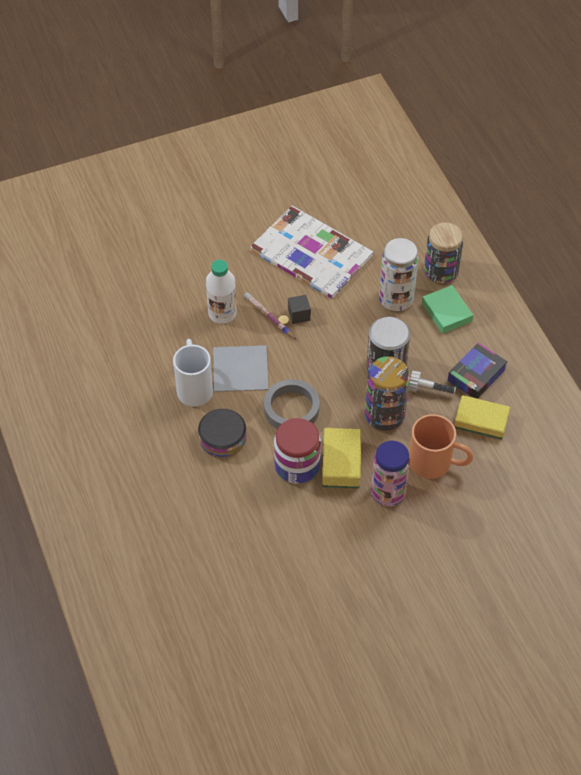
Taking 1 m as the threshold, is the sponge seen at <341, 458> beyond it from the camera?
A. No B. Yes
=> B
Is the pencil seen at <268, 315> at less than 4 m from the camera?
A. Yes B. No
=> A
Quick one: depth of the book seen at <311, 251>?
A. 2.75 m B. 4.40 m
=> A
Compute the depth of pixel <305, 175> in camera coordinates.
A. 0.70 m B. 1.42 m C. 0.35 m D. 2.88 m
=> D
